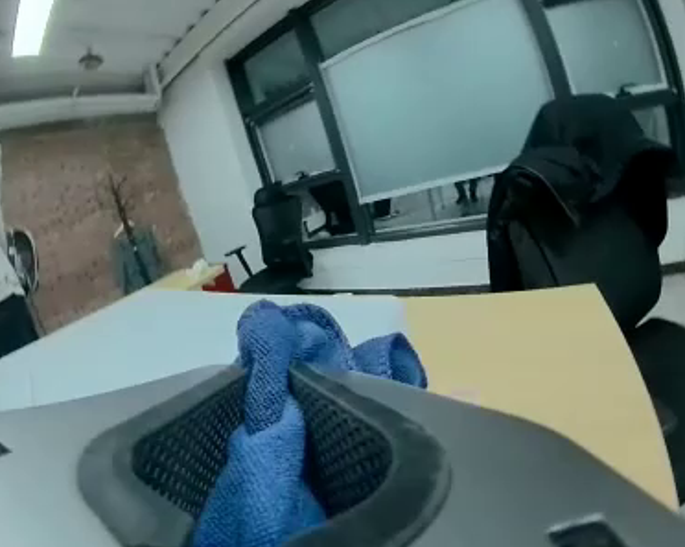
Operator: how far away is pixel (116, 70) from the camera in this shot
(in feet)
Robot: 6.1 ft from the camera.
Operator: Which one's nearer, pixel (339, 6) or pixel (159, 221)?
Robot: Going with pixel (339, 6).
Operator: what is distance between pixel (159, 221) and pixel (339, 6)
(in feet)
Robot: Best guess: 9.9 ft.
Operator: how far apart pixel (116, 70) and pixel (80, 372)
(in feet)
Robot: The distance is about 11.6 ft.
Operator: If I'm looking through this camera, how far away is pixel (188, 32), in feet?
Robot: About 6.1 ft from the camera.
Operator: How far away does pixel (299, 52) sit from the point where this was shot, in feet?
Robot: That's 7.0 ft.
